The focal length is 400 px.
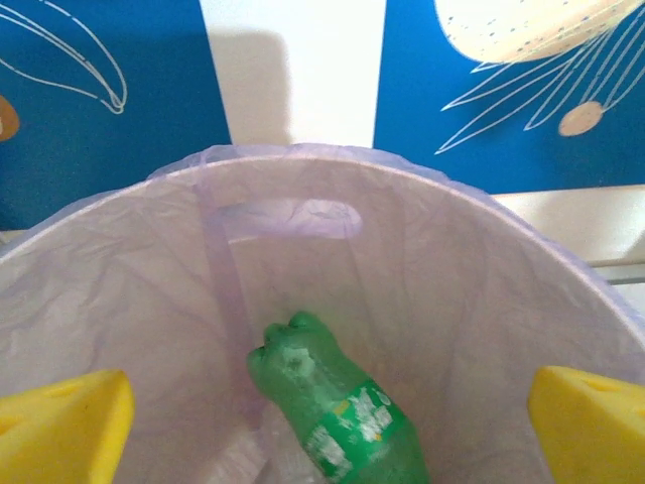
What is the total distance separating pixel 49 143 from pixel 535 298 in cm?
36.9

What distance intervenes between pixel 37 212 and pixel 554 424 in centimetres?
44.6

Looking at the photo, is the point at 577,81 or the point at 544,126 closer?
the point at 577,81

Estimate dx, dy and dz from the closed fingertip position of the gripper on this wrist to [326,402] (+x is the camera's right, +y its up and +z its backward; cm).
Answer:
(0.0, -5.4, -12.5)

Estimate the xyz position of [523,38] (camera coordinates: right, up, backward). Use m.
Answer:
(0.149, 0.151, -0.292)

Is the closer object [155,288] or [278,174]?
[278,174]

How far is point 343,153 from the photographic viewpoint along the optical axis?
192 millimetres

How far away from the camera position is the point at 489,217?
6.66 inches

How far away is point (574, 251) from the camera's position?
507 mm

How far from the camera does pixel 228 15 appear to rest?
263 millimetres

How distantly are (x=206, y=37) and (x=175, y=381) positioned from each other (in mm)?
240

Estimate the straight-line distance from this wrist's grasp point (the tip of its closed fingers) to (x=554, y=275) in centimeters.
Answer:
10.9

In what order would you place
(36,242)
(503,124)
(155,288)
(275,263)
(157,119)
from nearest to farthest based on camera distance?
(36,242), (155,288), (275,263), (157,119), (503,124)

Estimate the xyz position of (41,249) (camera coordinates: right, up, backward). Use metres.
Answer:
(-0.118, -0.003, -0.165)

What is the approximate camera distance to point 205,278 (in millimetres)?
237

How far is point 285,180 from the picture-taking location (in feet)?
0.655

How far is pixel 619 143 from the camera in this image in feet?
1.235

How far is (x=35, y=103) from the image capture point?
0.297 m

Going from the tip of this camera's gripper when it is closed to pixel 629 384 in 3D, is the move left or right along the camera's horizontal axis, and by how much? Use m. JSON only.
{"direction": "right", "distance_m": 0.060}

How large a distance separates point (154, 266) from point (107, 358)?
5.9 cm

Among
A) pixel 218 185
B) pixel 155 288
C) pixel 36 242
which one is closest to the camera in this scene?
pixel 36 242

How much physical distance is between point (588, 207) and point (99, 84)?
495 mm

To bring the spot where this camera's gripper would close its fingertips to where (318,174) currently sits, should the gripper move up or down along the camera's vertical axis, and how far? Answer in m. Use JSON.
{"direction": "up", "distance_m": 0.068}

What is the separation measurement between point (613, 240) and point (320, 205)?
0.466m

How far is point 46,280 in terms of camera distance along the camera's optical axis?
6.78 inches

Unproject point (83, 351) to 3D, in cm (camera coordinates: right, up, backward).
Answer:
(-12.3, -5.6, -20.1)

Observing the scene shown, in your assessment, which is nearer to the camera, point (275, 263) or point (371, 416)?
point (371, 416)
